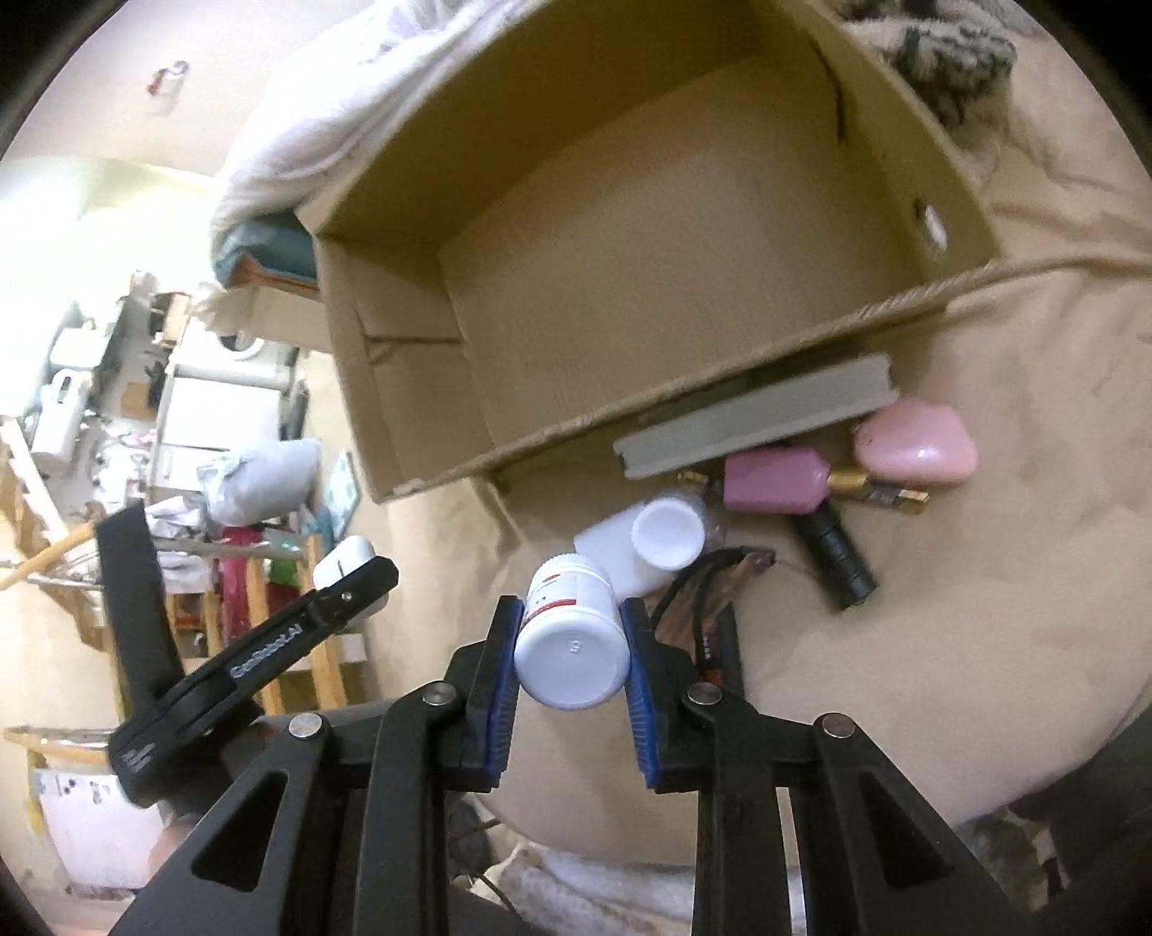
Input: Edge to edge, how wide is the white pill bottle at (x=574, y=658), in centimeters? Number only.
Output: 2.4
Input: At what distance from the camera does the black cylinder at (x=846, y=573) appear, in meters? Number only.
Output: 0.150
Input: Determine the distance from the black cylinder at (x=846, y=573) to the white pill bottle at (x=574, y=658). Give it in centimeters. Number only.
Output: 12.2
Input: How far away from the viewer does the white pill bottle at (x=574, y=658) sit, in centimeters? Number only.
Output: 9.2
